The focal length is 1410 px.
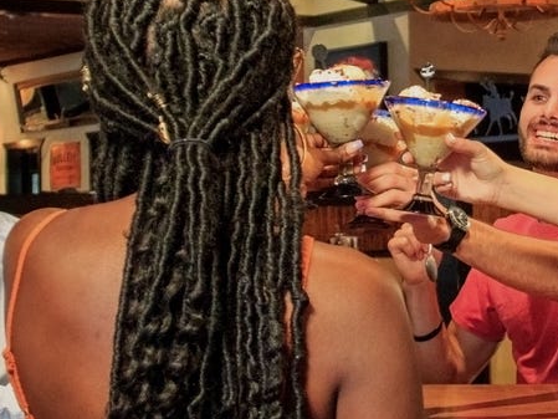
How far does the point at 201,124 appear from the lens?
1.37 m

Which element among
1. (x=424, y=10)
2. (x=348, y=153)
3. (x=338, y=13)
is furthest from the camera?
(x=338, y=13)

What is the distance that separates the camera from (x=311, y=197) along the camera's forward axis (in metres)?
2.14

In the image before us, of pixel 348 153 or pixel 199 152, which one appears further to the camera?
pixel 348 153

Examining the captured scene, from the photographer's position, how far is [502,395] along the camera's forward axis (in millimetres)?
2288

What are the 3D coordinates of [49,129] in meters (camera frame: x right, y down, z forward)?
(-2.86, -0.99, 17.90)

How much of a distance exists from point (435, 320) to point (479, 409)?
0.56m

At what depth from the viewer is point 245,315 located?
136 cm

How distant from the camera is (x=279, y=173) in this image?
1411 millimetres

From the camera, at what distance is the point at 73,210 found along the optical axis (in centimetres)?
156

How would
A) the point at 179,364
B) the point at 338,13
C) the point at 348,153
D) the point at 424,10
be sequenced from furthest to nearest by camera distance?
the point at 338,13 → the point at 424,10 → the point at 348,153 → the point at 179,364

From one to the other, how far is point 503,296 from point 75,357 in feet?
5.08

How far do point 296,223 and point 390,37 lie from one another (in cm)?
1248

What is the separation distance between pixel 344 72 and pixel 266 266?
742 millimetres

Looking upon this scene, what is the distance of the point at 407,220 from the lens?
2.24 meters

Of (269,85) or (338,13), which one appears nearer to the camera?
(269,85)

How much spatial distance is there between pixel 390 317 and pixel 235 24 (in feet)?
1.06

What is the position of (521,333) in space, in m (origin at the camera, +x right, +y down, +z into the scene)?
(0.50, 0.26, 2.89)

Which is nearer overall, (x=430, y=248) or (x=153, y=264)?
(x=153, y=264)

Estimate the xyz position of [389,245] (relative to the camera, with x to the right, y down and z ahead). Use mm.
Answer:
(183, 60, 2318)

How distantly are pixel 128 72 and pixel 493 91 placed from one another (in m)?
6.68

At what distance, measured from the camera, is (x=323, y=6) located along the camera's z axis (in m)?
14.7

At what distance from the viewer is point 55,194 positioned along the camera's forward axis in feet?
21.7
